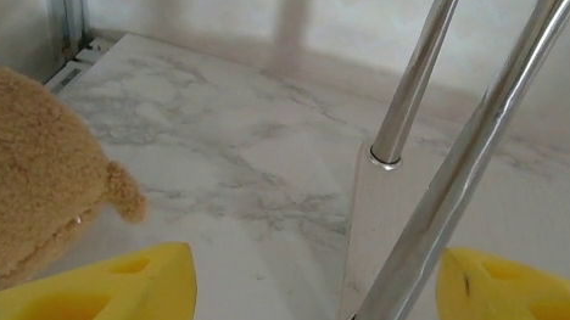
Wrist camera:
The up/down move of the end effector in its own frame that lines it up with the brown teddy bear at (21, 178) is 3.6 in down.
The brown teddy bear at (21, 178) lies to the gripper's left.
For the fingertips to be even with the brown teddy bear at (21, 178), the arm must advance 6.0 in.
